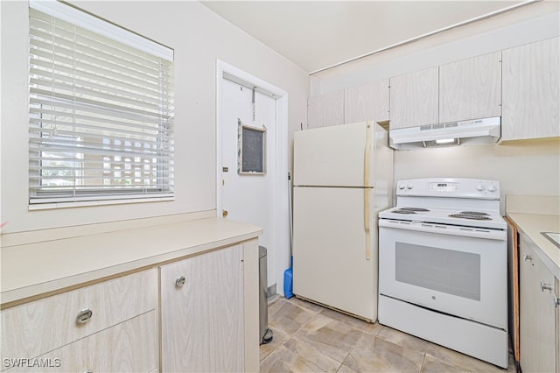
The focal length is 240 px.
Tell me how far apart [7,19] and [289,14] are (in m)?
1.64

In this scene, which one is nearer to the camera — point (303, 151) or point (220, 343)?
point (220, 343)

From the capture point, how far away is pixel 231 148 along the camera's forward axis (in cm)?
219

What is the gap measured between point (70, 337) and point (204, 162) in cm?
123

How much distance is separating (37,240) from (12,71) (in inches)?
29.8

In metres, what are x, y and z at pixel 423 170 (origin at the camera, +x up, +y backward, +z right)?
(0.16, -2.41, 1.42)

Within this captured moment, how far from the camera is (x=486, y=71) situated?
1830mm

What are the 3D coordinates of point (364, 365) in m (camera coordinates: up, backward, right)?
(-1.18, -1.60, 0.56)

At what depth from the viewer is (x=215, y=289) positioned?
1.17 m

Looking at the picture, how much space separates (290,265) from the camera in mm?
2695

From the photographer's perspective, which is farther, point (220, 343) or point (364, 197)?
point (364, 197)

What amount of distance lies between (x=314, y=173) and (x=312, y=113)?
35.5 inches

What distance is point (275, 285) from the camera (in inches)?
101

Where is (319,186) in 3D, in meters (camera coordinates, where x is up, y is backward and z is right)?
(0.00, -2.32, 0.38)

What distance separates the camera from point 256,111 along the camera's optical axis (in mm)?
2424

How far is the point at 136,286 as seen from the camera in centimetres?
90

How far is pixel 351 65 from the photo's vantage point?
111 inches

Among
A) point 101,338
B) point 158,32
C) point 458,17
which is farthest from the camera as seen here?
point 458,17

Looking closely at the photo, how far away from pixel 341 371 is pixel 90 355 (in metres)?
1.42

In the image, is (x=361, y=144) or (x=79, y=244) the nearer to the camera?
(x=79, y=244)

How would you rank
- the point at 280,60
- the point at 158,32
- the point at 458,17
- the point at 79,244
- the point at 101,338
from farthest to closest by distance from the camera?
the point at 280,60
the point at 458,17
the point at 158,32
the point at 79,244
the point at 101,338

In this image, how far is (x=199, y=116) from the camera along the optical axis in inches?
69.6

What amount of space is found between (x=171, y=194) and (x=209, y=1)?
4.65 ft
